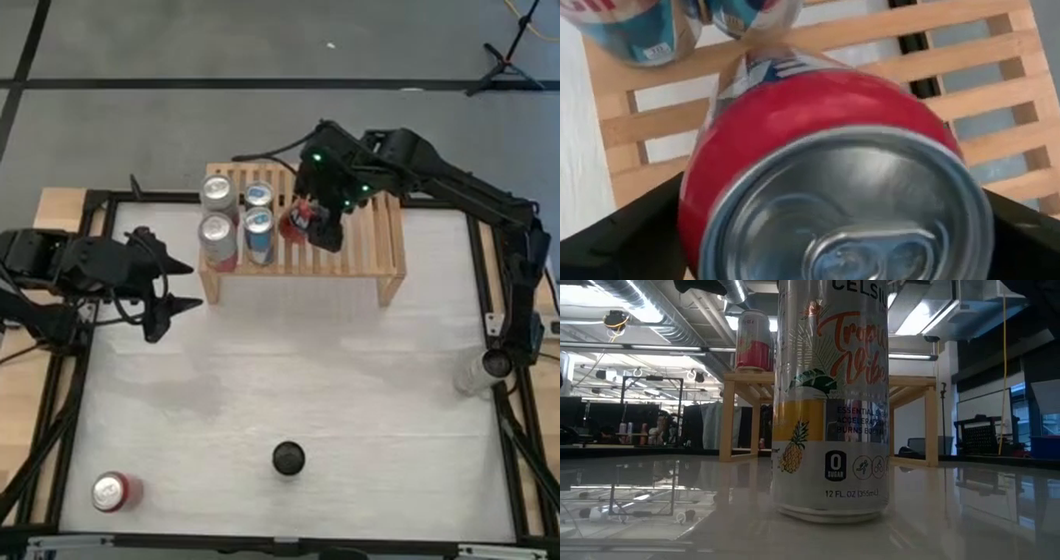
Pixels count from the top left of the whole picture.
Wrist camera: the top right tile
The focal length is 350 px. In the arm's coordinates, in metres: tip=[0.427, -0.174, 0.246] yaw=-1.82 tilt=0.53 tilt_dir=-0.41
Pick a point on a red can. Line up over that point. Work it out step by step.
Red can: at (809, 123)
Spot straight below the gripper: (810, 192)
Error right in the picture ≈ -0.008 m
Error up in the picture ≈ 0.012 m
Picture right, in the arm's axes = (cos(yaw), sin(yaw)) = (cos(-1.82), sin(-1.82)) = (-0.247, -0.969)
Picture up, in the arm's axes = (-sin(yaw), cos(yaw)) = (0.969, -0.247)
Move = error right · picture right + error up · picture up = -0.008 · (-0.247, -0.969) + 0.012 · (0.969, -0.247) = (0.014, 0.005) m
Goal = tip + move = (0.427, -0.174) + (0.014, 0.005) = (0.441, -0.169) m
Distance to move = √(0.014² + 0.005²) = 0.015 m
Lined up before moving (within 0.02 m)? 0.015 < 0.02, so yes
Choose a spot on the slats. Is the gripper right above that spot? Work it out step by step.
Slats: at (941, 57)
Spot straight below the gripper: (810, 192)
Error right in the picture ≈ 0.089 m
Error up in the picture ≈ 0.075 m
Picture right, in the arm's axes = (cos(yaw), sin(yaw)) = (cos(-1.82), sin(-1.82)) = (-0.247, -0.969)
Picture up, in the arm's axes = (-sin(yaw), cos(yaw)) = (0.969, -0.247)
Move = error right · picture right + error up · picture up = 0.089 · (-0.247, -0.969) + 0.075 · (0.969, -0.247) = (0.051, -0.105) m
Goal = tip + move = (0.427, -0.174) + (0.051, -0.105) = (0.478, -0.279) m
Distance to move = √(0.051² + (-0.105)²) = 0.117 m
Lined up (within 0.02 m)? 0.117 ≥ 0.02, so no
